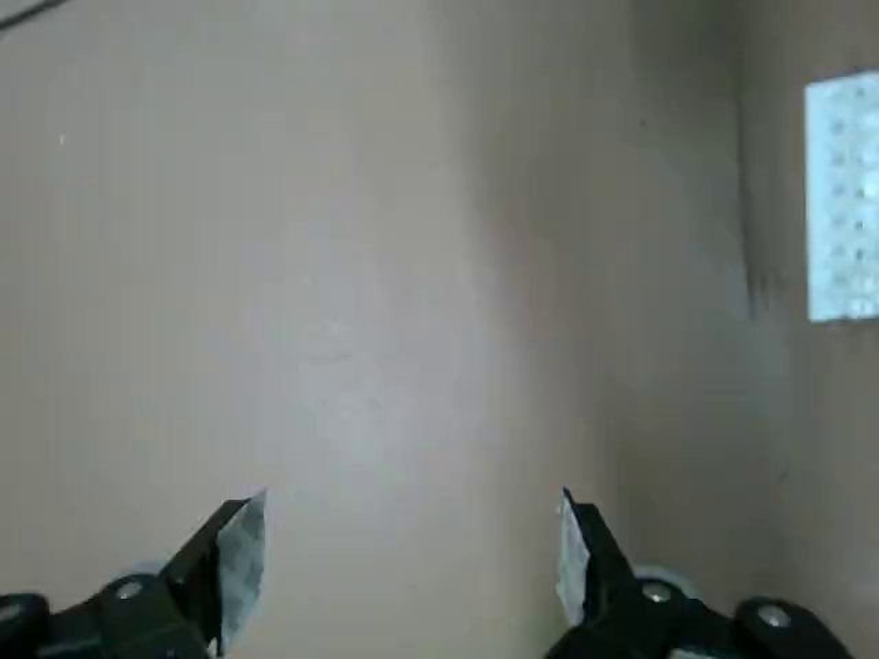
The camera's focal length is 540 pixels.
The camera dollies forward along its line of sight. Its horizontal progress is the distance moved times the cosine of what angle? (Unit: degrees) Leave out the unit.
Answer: 78
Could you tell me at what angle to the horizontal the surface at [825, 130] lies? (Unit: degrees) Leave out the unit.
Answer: 14
